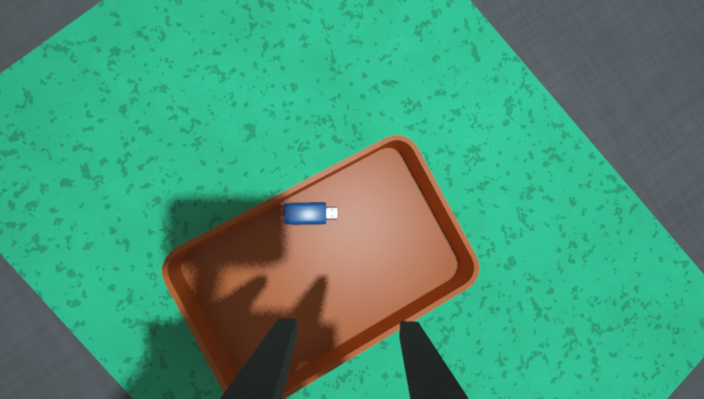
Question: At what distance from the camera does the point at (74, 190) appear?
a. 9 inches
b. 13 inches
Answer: a

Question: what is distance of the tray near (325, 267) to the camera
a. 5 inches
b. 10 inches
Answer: b

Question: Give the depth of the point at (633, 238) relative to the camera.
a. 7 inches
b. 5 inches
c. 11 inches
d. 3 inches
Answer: c

